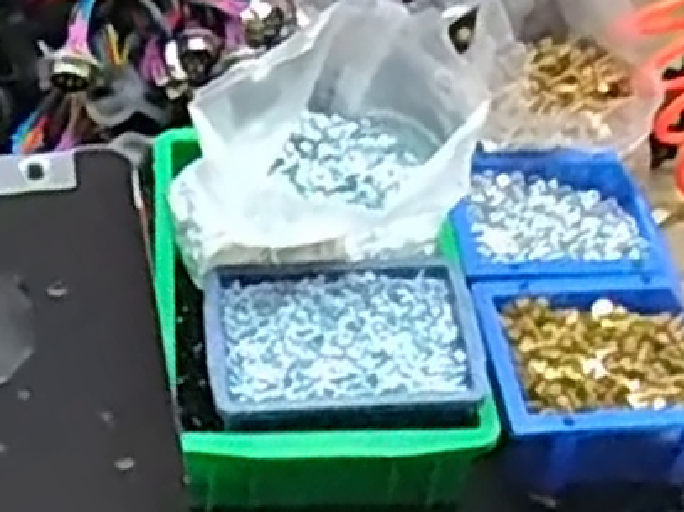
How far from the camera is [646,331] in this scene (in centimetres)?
77.1

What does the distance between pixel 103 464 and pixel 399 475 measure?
32.4 centimetres

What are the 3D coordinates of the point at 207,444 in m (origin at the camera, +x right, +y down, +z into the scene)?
(-0.071, 0.099, 0.695)

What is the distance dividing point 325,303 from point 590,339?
154 mm

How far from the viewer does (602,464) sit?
0.74m

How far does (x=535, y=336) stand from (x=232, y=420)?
0.600 feet

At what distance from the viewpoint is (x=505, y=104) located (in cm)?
91.0

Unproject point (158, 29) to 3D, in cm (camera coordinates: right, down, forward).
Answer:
(-12.4, -15.4, 87.4)

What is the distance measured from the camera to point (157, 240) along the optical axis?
2.471ft

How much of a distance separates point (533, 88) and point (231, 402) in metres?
0.35

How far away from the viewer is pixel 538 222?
0.82 metres

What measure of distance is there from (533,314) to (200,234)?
0.20m

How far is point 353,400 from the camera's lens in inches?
27.10

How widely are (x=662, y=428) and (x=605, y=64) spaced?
303 mm

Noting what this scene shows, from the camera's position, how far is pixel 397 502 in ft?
2.48

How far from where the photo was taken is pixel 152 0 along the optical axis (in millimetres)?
871

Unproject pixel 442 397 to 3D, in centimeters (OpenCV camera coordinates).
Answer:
(5.2, 7.3, 69.4)

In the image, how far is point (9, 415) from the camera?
419 mm
